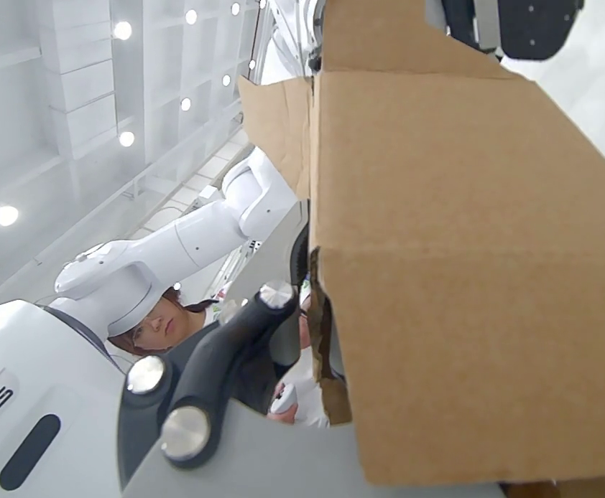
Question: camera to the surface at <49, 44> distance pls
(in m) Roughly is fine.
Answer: 3.41 metres

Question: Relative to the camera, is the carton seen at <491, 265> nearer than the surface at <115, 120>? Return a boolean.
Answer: True

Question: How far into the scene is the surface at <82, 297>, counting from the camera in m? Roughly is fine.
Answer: 0.53 metres

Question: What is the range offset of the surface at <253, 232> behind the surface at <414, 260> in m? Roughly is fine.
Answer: 0.45 metres

